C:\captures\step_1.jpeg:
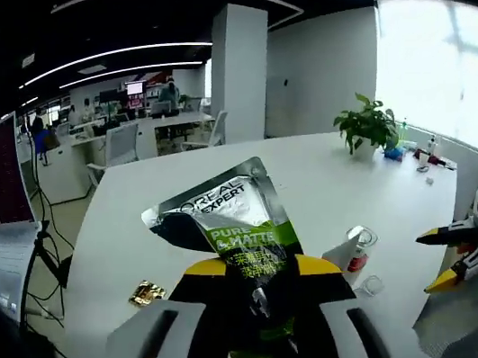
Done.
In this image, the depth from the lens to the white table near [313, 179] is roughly 0.71 metres.
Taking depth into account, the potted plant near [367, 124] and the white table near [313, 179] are 0.45 metres apart.
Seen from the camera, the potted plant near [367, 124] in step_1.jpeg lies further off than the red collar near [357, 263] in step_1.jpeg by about 0.58 metres.
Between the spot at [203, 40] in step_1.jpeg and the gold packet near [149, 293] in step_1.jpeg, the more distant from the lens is the spot at [203, 40] in step_1.jpeg.
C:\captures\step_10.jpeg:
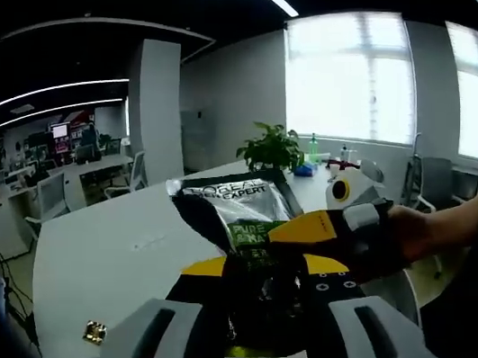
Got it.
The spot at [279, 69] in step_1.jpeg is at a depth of 3.32 metres.
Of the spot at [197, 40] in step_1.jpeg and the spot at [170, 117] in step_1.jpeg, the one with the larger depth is the spot at [197, 40] in step_1.jpeg.
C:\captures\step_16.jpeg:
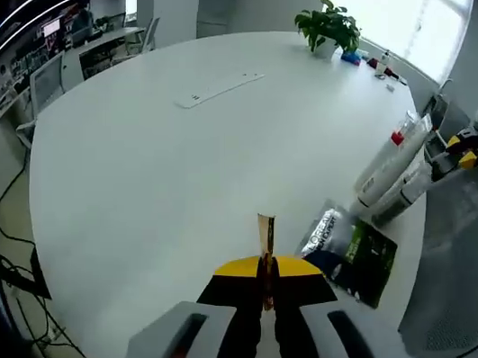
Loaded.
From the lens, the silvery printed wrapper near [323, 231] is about 0.24 metres away.
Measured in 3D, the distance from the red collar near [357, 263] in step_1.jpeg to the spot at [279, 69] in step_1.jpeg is 3.94 metres.
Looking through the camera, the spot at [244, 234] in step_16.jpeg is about 0.24 metres away.
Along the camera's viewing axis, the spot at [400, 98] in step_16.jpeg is 0.66 metres out.
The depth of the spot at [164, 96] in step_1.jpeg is 3.80 metres.
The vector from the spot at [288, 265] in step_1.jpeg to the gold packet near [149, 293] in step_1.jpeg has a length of 0.33 metres.
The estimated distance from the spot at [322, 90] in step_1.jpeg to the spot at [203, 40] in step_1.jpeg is 3.54 metres.
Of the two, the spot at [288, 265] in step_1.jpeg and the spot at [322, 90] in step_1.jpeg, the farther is the spot at [322, 90] in step_1.jpeg.
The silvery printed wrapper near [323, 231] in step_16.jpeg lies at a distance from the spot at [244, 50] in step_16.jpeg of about 0.82 metres.
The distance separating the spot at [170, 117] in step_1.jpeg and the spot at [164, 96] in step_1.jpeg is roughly 1.41 metres.
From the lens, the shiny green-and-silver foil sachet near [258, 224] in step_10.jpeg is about 0.13 metres away.
